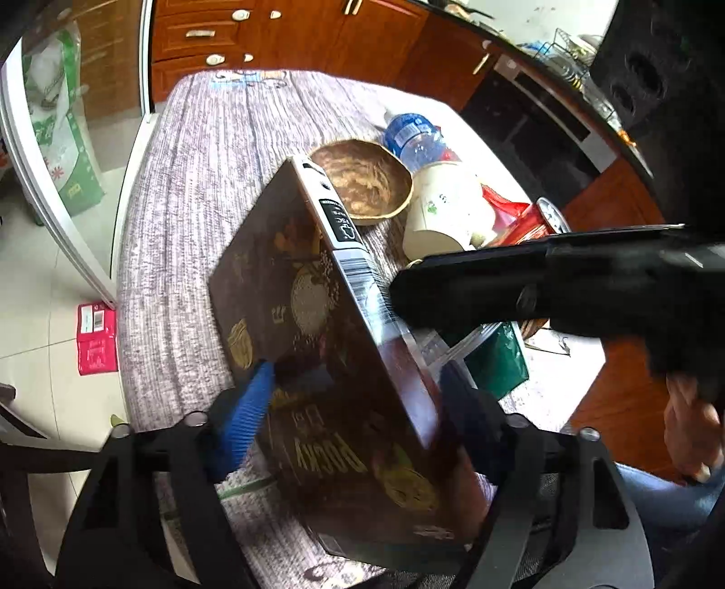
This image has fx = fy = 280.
Is the separation between the brown Pocky box located at (295, 295) and the camera under 4.2cm?
=> No
From the camera, how far is the red can located at (551, 215) in centimetres?
=> 20.3cm
Given the grey table located at (204, 181) and the spot at pixel (560, 172), return the one farther from the camera.
=> The spot at pixel (560, 172)
I'm checking: the spot at pixel (177, 260) further than 40cm from the camera?
=> No
quick q: the spot at pixel (441, 456) under 5cm from the cam?
=> No
the depth at the spot at pixel (323, 243) in centimetres?
=> 9.2cm
How far does the camera sit from the spot at pixel (249, 123) in centimetres?
=> 25.6cm
Give me the direct distance from the brown Pocky box located at (295, 295) to the grey table located at (204, 181). (Unit: centimetres)
=> 17.4cm
